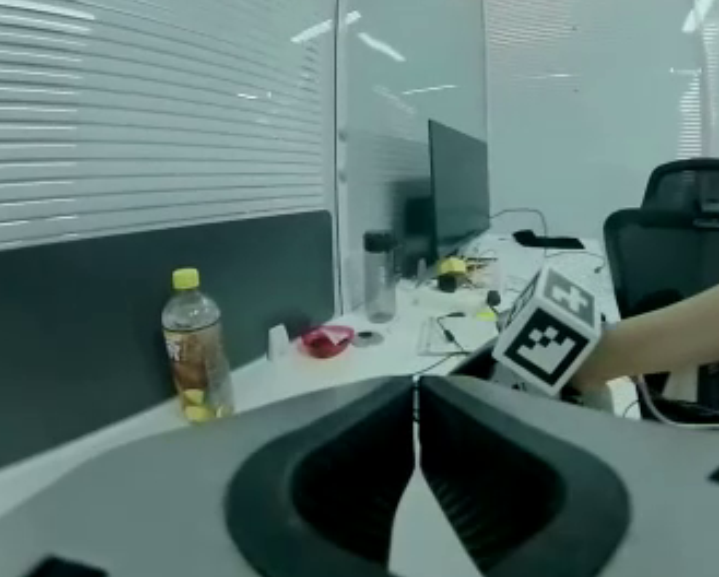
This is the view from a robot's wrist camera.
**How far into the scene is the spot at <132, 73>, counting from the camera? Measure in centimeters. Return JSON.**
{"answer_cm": 34.8}

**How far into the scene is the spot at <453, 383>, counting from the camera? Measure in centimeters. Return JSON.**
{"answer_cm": 11.1}

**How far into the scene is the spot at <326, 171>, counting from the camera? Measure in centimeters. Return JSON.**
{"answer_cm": 69.0}

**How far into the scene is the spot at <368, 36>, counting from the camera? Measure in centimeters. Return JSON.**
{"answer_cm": 69.1}

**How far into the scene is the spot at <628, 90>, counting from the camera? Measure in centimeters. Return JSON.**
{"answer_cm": 109.4}

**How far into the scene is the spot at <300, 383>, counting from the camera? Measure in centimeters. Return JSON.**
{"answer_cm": 54.3}

